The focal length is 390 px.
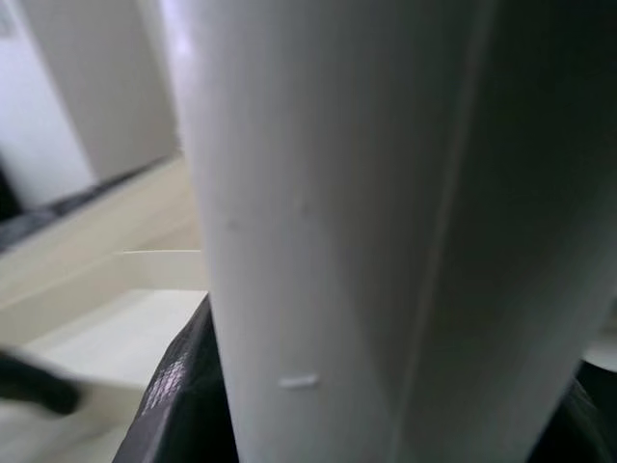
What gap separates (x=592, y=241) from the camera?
1.93 inches

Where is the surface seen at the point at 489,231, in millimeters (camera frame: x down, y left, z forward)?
(1, -22, 47)

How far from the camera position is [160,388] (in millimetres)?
61

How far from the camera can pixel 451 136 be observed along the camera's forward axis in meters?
0.04

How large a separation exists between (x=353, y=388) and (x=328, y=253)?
0.072ft

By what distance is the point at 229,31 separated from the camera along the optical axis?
43mm

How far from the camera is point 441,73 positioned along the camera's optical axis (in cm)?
4.1

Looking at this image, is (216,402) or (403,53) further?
(216,402)

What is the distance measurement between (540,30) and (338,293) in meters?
0.04

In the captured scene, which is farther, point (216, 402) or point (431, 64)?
point (216, 402)

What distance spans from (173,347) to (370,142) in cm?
4.8

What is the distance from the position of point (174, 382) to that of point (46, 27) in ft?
3.24

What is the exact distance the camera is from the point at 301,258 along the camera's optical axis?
0.165 feet

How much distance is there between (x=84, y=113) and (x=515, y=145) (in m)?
1.00

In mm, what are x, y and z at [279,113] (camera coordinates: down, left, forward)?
(-13, 3, 45)

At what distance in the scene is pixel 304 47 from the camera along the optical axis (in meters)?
0.04

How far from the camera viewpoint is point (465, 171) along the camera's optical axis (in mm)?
44

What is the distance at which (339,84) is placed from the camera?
0.04 m

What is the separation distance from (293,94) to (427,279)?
0.091 feet

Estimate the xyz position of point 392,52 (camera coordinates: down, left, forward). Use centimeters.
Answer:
(-1.8, -0.9, 4.0)
